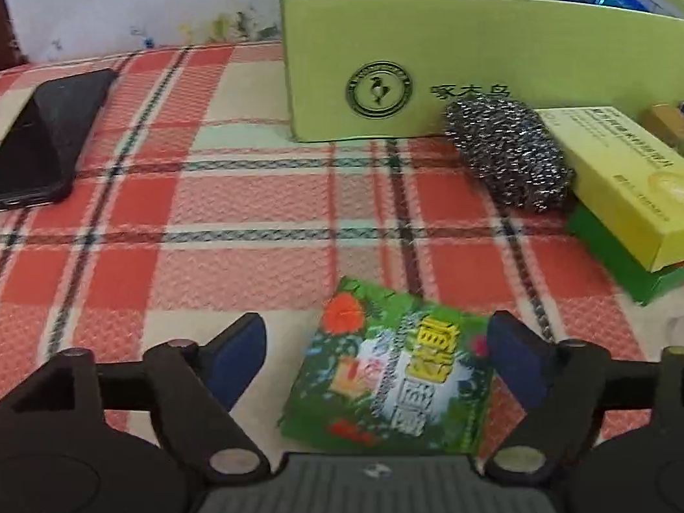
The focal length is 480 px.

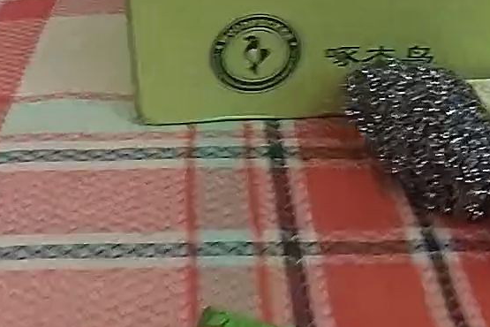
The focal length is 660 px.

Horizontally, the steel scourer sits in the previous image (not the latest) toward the right.
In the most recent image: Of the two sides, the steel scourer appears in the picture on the right.
